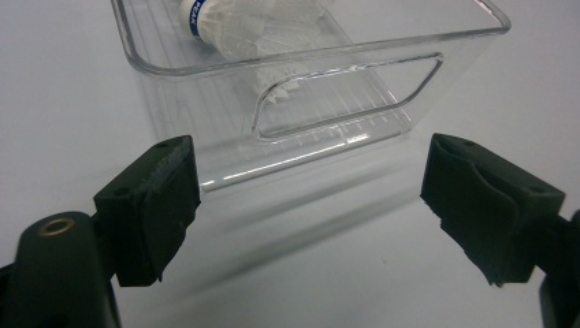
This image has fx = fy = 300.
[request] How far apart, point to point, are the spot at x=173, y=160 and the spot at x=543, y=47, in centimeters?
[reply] 38.6
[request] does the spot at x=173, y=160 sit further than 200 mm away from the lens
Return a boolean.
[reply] false
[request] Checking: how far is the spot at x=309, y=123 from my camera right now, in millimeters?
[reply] 177
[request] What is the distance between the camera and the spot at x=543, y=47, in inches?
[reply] 11.9
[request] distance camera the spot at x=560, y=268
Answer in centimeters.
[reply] 6.1
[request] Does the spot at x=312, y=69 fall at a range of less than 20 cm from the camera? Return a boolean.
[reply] true
